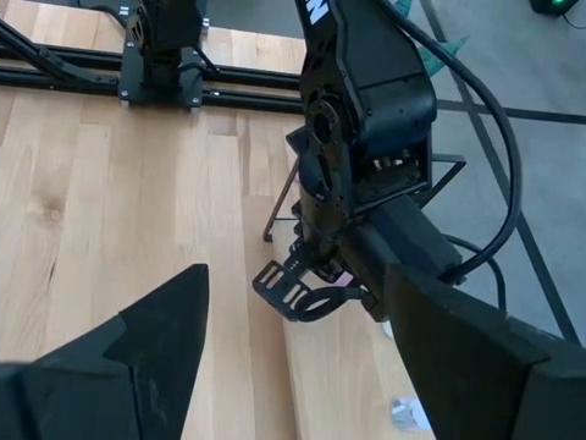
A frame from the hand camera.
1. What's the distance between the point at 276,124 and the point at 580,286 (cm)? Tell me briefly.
distance from the point at 276,124 to the point at 580,286 is roughly 192.1cm
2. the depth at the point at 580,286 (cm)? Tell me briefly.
The point at 580,286 sits 195.5cm from the camera.
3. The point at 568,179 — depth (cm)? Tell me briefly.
The point at 568,179 has a depth from the camera of 229.8cm.
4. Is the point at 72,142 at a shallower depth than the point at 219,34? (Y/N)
Y
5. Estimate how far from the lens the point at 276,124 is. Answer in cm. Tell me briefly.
The point at 276,124 has a depth from the camera of 66.5cm.
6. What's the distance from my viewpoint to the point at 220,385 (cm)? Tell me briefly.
The distance between the lens and the point at 220,385 is 45.3cm.
